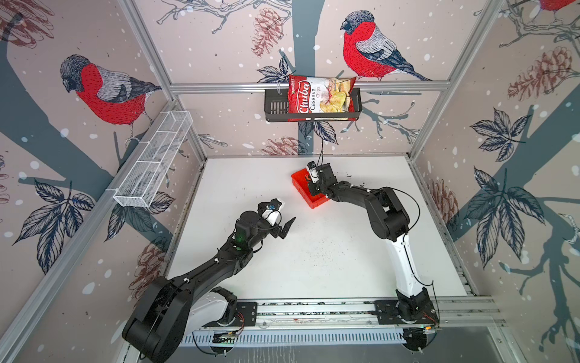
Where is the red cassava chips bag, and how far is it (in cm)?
(307, 94), 89.1 cm
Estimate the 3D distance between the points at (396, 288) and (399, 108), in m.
0.797
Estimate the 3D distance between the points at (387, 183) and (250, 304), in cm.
82.1
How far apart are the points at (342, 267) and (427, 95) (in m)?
0.842
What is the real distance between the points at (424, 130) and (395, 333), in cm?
90.8
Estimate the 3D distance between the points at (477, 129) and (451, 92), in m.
0.238
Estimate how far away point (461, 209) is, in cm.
90.7
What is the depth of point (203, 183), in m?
1.138
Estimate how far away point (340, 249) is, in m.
0.894
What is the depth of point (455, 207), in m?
0.938
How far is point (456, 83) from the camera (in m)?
0.921
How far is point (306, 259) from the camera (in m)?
0.872
